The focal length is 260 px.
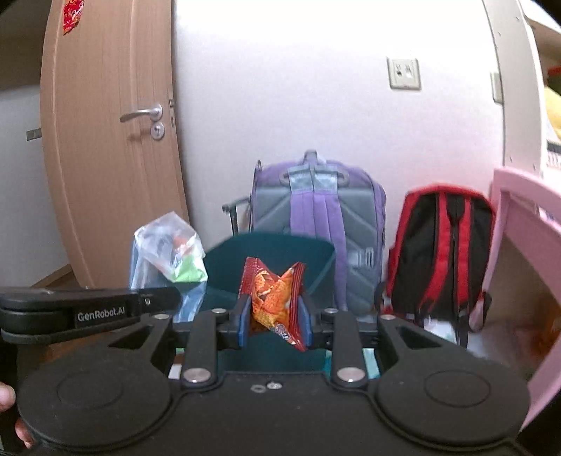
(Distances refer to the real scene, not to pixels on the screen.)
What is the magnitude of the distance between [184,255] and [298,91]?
62.6cm

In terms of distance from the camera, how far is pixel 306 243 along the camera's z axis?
0.52m

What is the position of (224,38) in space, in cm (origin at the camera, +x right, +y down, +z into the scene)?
(-16.4, -63.2, 64.6)

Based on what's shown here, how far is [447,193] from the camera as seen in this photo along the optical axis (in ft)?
1.78

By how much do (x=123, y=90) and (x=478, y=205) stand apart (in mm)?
1144

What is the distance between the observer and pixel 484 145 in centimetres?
49.6

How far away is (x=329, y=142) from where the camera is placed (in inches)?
26.66

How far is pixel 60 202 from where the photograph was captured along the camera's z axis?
0.91 meters

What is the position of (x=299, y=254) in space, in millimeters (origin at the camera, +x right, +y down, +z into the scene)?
(48, 35, 531)

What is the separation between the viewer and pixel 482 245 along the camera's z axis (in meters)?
0.51

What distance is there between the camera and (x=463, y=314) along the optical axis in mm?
537

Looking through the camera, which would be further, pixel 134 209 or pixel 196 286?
pixel 134 209

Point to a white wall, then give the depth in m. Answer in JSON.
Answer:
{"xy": [281, 105], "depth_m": 0.684}

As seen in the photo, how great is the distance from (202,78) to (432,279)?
909mm

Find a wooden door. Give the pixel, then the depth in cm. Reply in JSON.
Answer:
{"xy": [109, 158], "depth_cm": 80.1}

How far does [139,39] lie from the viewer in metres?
0.61

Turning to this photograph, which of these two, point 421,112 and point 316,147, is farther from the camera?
point 316,147

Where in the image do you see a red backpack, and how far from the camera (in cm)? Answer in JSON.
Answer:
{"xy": [440, 253], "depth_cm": 55.4}

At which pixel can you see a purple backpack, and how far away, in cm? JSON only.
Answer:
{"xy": [317, 214], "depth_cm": 55.5}

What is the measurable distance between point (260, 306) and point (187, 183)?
0.87 m

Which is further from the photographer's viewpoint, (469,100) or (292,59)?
(292,59)
